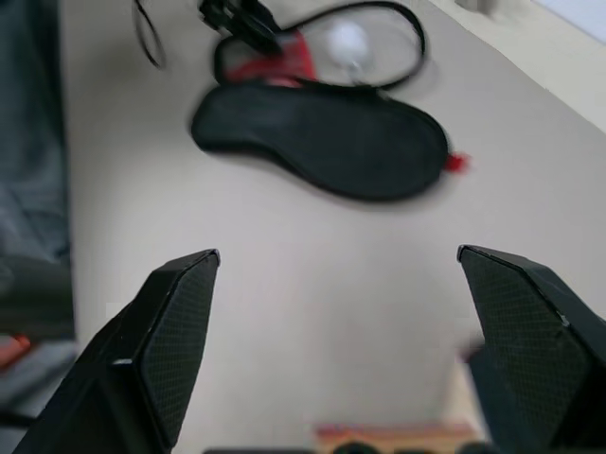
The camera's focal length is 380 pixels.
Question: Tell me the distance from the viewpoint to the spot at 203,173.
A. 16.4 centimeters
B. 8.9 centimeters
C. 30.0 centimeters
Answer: C

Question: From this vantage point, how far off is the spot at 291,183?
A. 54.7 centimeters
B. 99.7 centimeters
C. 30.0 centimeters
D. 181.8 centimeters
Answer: C

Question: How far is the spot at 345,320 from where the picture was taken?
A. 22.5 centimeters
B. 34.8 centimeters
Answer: A

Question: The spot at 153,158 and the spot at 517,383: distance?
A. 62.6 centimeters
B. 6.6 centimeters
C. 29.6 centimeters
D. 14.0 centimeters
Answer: C

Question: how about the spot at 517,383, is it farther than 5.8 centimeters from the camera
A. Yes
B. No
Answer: A

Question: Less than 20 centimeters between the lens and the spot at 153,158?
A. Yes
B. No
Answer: B

